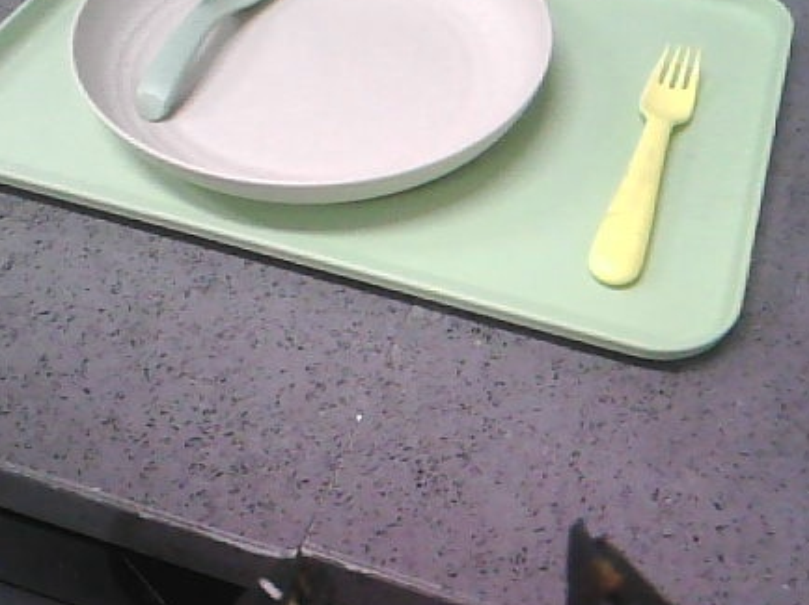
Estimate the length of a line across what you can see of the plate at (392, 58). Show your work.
Physical size ≈ 21.2 cm
Opposite edges: (75, 72), (543, 72)
Apparent size = 543 - 75 = 468 px
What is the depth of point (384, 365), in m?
0.36
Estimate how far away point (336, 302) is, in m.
0.38
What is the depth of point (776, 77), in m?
0.46
